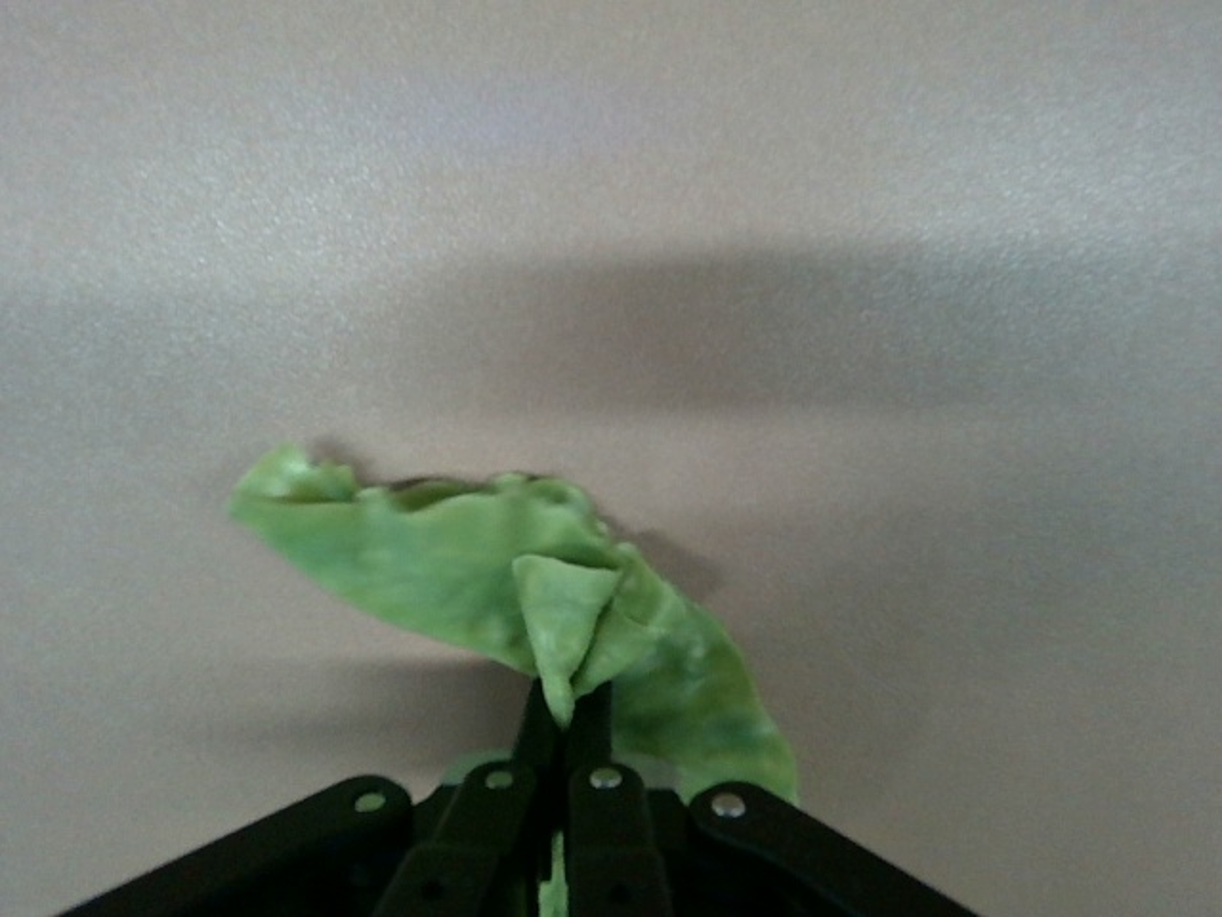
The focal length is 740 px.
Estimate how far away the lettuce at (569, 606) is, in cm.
15.1
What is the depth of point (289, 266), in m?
0.138
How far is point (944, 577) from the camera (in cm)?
15.8
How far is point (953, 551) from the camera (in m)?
0.157
